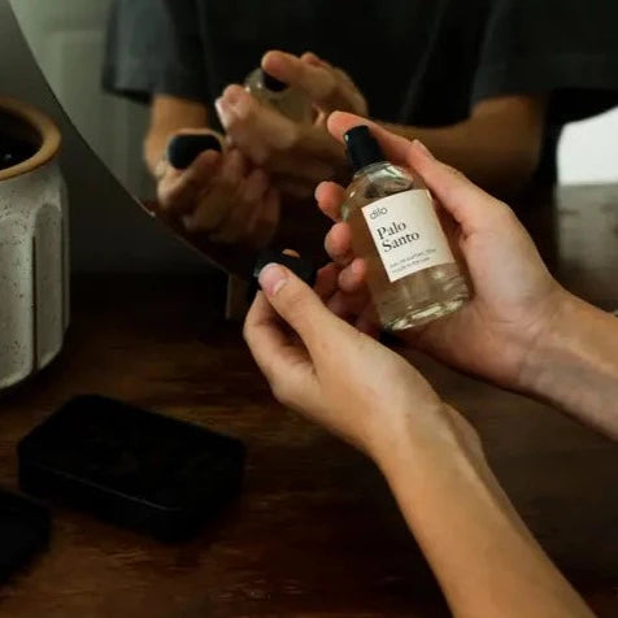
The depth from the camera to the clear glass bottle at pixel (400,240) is 87.3 centimetres.
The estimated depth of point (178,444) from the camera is 92.9 centimetres.
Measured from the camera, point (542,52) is 102.9 centimetres away.
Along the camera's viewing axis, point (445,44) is 101.1 centimetres out.
